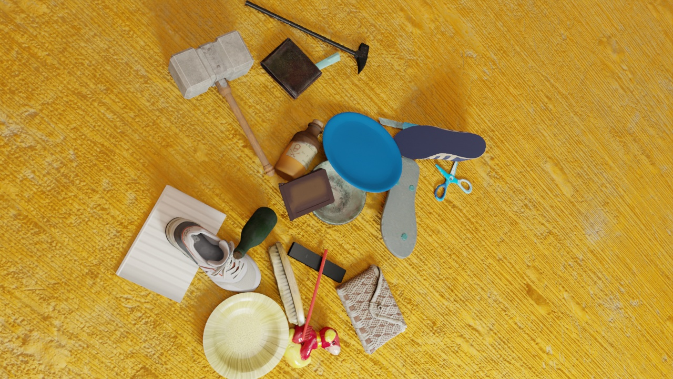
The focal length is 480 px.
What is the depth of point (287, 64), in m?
1.135
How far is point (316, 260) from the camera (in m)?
1.135
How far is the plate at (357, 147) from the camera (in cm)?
117.9
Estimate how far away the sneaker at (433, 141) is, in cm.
127.8
